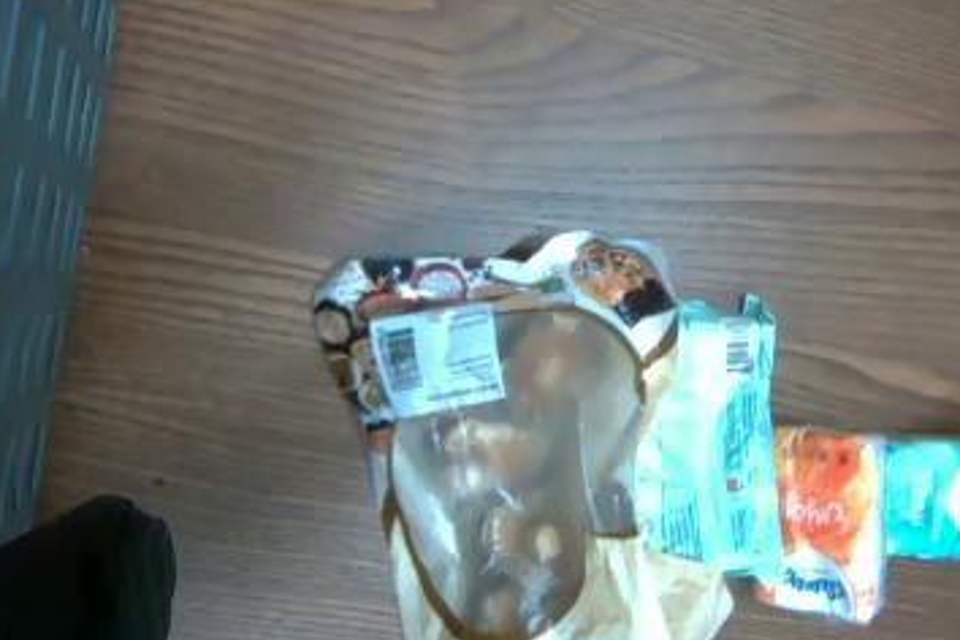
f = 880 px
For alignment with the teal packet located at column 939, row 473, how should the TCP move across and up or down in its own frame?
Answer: Right: 16.5 cm and down: 19.9 cm.
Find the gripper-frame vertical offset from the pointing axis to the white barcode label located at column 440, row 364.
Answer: Down: 11.9 cm.
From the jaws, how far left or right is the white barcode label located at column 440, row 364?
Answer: Left: 5.2 cm.
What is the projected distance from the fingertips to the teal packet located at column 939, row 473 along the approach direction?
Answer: Approx. 24.2 cm.
